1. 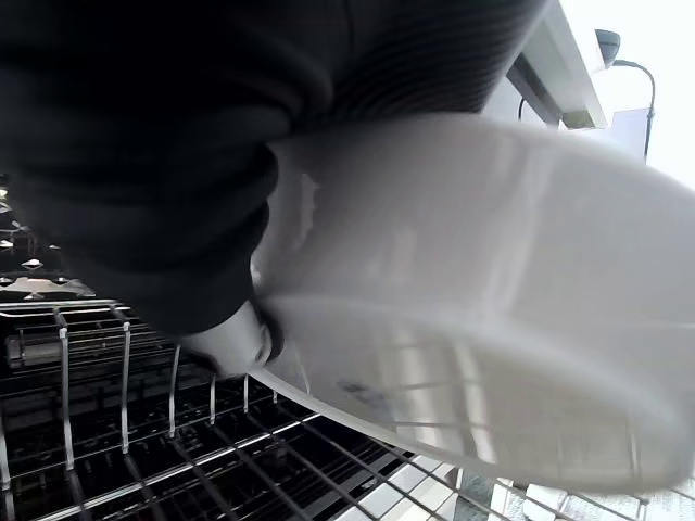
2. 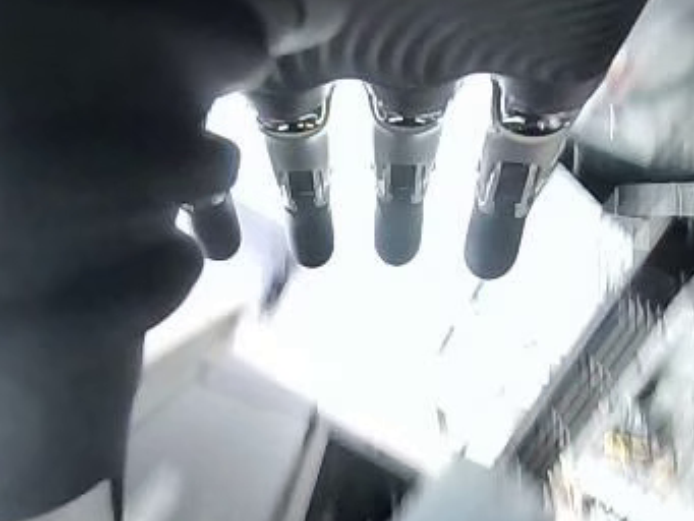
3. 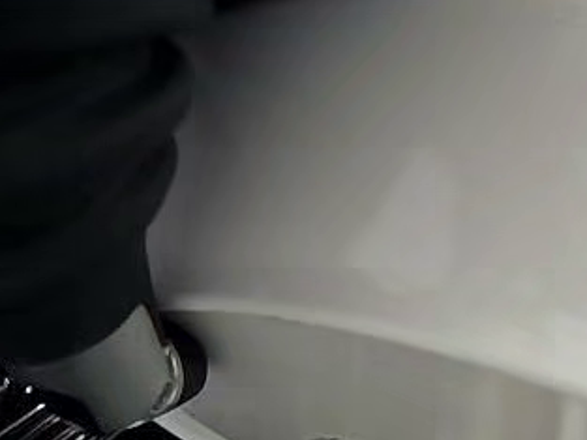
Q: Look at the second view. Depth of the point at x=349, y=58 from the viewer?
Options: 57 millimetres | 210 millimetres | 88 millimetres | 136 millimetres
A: 88 millimetres
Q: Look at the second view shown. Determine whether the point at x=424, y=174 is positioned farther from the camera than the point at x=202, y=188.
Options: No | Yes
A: Yes
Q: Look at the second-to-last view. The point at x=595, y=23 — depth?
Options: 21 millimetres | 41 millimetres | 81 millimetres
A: 81 millimetres
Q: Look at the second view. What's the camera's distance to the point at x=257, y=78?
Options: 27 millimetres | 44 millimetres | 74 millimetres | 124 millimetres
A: 74 millimetres
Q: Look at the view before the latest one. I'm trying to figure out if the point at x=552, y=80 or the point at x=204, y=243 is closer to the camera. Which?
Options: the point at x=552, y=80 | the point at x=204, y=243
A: the point at x=552, y=80
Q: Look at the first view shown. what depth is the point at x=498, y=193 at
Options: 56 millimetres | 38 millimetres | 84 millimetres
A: 84 millimetres
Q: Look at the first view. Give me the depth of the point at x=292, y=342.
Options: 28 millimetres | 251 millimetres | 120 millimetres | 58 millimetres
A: 120 millimetres
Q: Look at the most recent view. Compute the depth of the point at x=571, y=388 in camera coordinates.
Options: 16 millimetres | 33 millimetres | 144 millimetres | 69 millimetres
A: 69 millimetres
